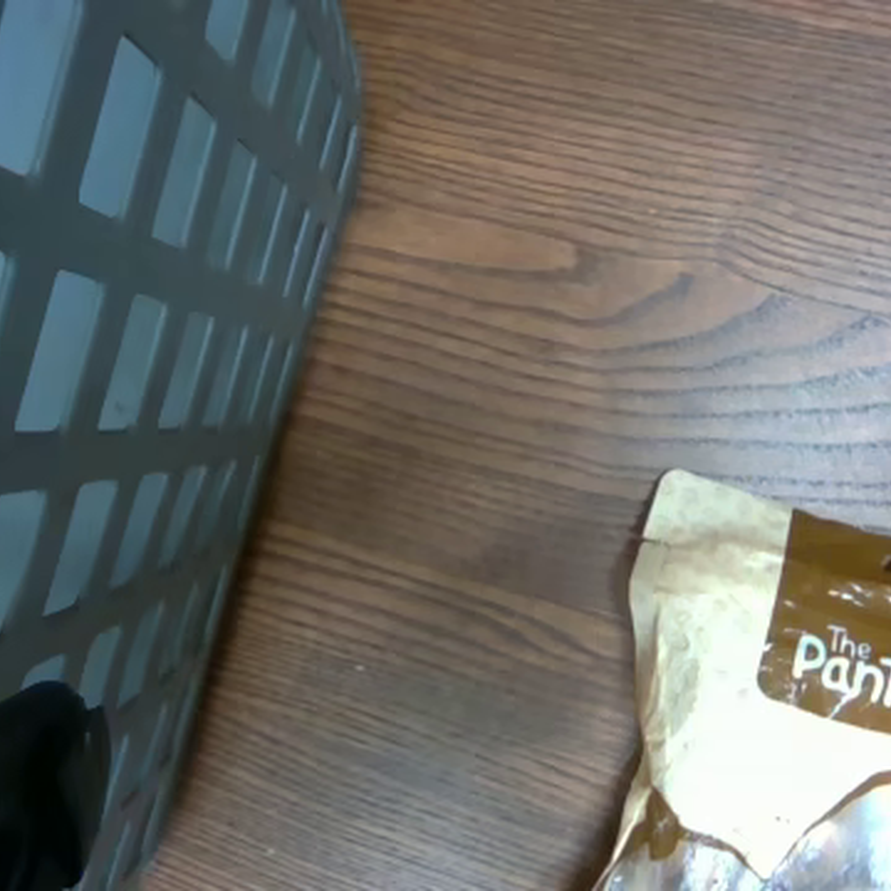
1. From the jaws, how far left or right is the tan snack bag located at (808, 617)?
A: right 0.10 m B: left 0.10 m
A
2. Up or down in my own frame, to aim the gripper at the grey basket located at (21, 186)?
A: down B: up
B
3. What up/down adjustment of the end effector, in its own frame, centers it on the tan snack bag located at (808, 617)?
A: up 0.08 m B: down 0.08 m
B
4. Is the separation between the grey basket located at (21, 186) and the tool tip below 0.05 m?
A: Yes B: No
B
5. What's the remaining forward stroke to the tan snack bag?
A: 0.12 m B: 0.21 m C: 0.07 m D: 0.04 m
A
